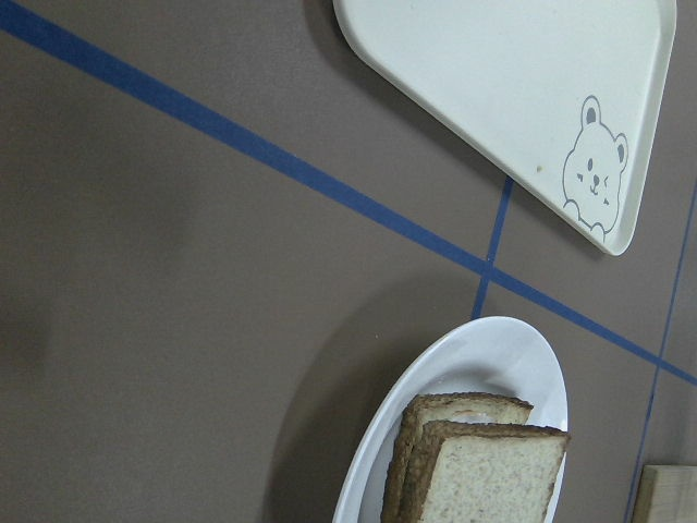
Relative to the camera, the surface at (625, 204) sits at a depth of 47.4 centimeters.
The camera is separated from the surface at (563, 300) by 42.2 centimeters.
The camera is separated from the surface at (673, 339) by 62.5 centimeters.
